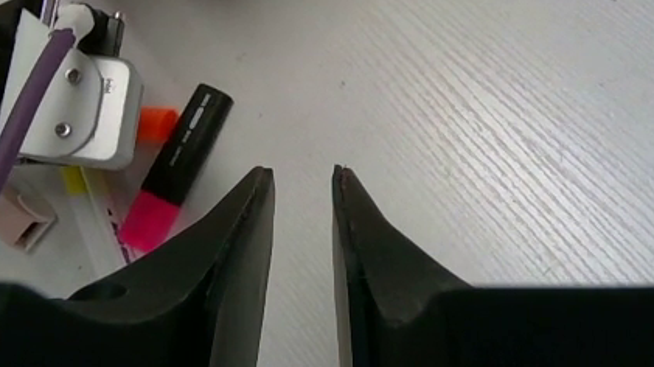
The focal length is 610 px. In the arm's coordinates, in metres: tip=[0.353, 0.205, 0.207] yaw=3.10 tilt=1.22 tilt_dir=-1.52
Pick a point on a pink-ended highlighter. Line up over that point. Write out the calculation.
Pink-ended highlighter: pixel (177, 167)
Where the gripper would land: (406, 257)
Gap right in the picture ≈ -0.131 m
Gap up in the picture ≈ 0.054 m
Picture right, in the arm's axes = (cos(yaw), sin(yaw)) = (cos(3.10), sin(3.10)) = (-0.999, 0.042)
Picture up, in the arm's axes = (-sin(yaw), cos(yaw)) = (-0.042, -0.999)
Move = gap right * picture right + gap up * picture up = -0.131 * (-0.999, 0.042) + 0.054 * (-0.042, -0.999) = (0.129, -0.059) m
New position = tip + move = (0.353, 0.205) + (0.129, -0.059) = (0.482, 0.146) m
Length of the move = sqrt(0.129^2 + (-0.059)^2) = 0.142 m
Already lined up (within 0.02 m)? 0.142 >= 0.02, so no
